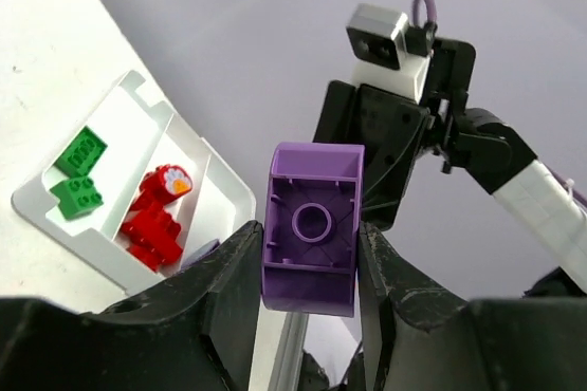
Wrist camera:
Input: which direction does the red lego at [165, 185] have to move sideways to be centered in the pic?
Output: right
Input: Horizontal direction for moving the white tray at [146, 137] to the purple brick at [313, 212]? (left/right)
Output: right
Input: In camera depth, does carrying the purple brick at [313, 212] to the red lego at [165, 185] take it farther from the lens or closer to the lens?
Output: farther
Input: For moving the white tray at [146, 137] to the purple brick at [313, 212], state the direction in the image: up or down.
Output: down
